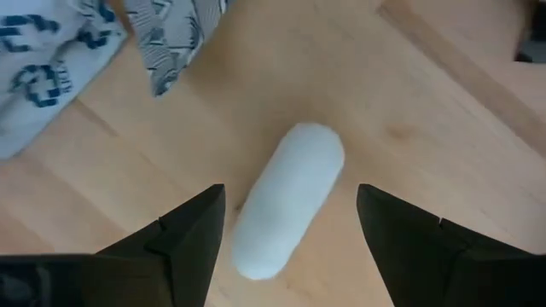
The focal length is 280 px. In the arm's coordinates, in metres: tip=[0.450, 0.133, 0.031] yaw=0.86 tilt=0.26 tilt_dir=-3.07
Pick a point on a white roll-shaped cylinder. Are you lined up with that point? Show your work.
White roll-shaped cylinder: pixel (285, 200)
Going straight down, the gripper lands at: (303, 185)
Offset right in the picture ≈ -0.008 m
Offset up in the picture ≈ -0.008 m
Picture right, in the arm's axes = (cos(yaw), sin(yaw)) = (cos(0.86), sin(0.86)) = (0.652, 0.758)
Picture up, in the arm's axes = (-sin(yaw), cos(yaw)) = (-0.758, 0.652)
Move = offset right × picture right + offset up × picture up = -0.008 × (0.652, 0.758) + (-0.008) × (-0.758, 0.652) = (0.001, -0.011) m
New position = tip + move = (0.450, 0.133) + (0.001, -0.011) = (0.451, 0.122) m
Length of the move = √(0.001² + (-0.011)²) = 0.011 m
Lined up (within 0.02 m)? 0.011 < 0.02, so yes
